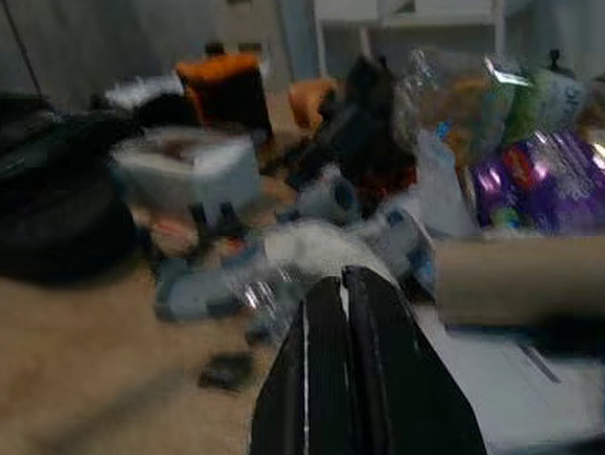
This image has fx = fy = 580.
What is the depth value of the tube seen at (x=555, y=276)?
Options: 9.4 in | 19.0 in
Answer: 9.4 in
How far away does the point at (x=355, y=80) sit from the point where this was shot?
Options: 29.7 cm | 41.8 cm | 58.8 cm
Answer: 41.8 cm
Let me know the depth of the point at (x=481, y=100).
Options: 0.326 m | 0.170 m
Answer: 0.326 m
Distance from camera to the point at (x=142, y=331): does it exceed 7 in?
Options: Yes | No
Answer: Yes
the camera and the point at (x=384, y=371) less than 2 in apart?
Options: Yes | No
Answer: No
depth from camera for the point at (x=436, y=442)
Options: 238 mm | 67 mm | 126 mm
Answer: 67 mm
